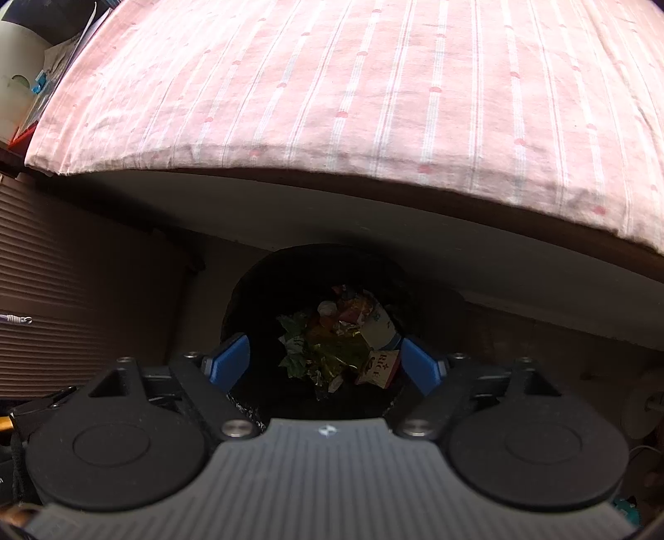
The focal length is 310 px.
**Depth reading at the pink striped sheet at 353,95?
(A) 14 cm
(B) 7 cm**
A

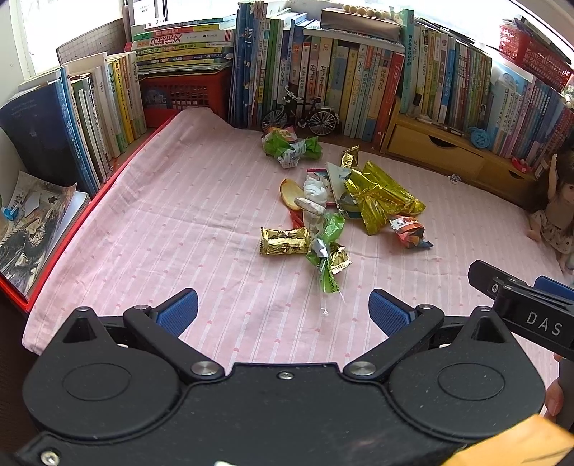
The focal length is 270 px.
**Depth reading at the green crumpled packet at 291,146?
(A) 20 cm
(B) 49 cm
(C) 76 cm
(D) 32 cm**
B

